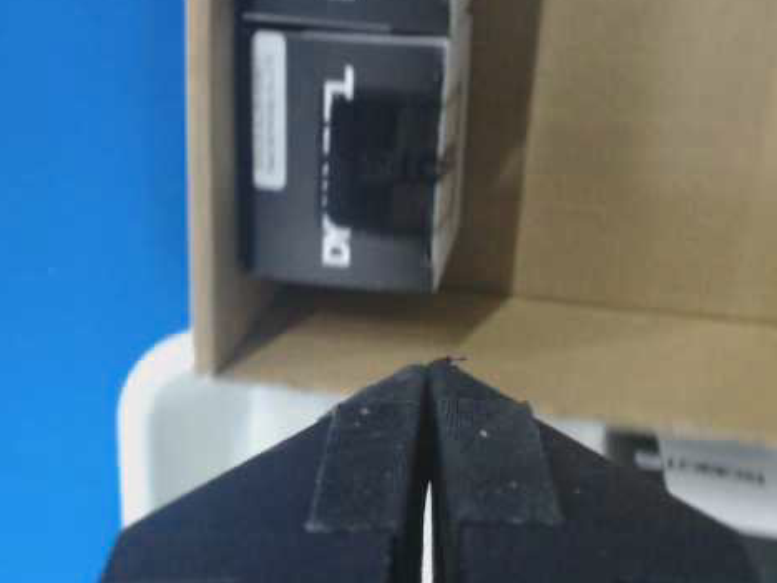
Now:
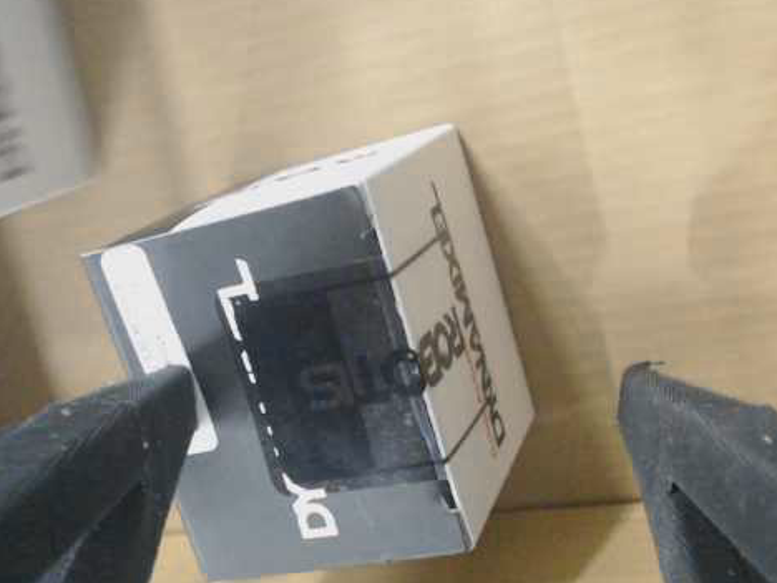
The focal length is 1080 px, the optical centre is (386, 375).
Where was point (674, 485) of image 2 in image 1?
on the gripper
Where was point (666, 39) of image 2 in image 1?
out of view
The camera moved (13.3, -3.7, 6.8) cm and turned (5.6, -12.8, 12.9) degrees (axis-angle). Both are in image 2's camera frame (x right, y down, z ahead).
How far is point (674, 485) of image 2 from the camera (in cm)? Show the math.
Match in image 1: it moves with the camera, so can't triangulate
Estimated depth ≈ 13.8 cm
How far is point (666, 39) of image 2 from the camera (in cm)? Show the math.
Match in image 1: out of view, so can't triangulate
Estimated depth ≈ 16.7 cm
